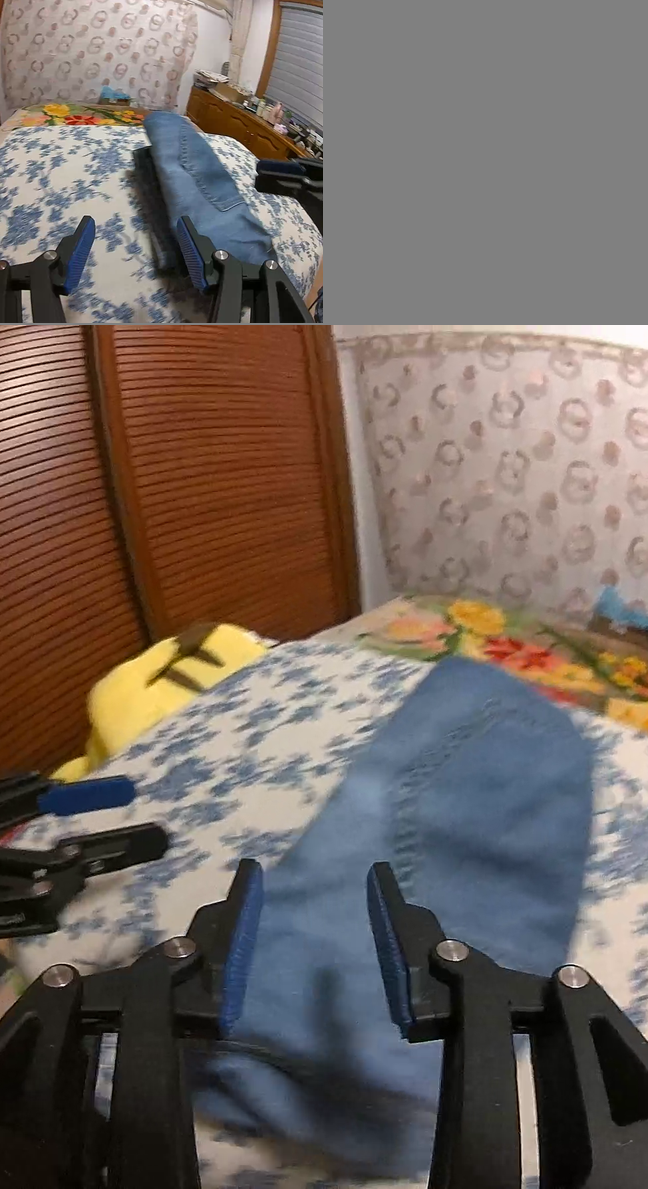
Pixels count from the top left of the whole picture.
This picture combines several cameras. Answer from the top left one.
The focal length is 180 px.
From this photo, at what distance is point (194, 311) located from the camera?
0.134 m

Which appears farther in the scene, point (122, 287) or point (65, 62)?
point (65, 62)

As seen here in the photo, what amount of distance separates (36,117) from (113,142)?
0.930 m

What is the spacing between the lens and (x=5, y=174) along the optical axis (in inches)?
8.04

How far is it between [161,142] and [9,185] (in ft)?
0.769

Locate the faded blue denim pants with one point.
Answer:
(196, 178)

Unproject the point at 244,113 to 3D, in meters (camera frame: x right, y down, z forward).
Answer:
(0.791, -0.454, 1.533)

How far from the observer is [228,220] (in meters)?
0.196

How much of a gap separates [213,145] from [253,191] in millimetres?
186

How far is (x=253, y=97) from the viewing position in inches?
69.53

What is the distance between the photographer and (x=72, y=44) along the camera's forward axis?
1.442 m

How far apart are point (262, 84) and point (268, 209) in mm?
1958

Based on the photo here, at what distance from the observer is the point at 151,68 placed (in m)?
1.931

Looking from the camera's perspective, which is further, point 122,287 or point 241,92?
point 241,92

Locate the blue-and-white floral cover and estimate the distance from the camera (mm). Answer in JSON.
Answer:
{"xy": [44, 178], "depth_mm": 228}

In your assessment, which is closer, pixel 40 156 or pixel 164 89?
pixel 40 156

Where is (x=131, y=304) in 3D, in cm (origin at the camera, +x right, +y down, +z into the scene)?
(-2.3, 13.4, 12.8)

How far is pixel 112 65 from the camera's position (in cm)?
176.5

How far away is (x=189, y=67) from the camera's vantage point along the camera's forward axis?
2.105m
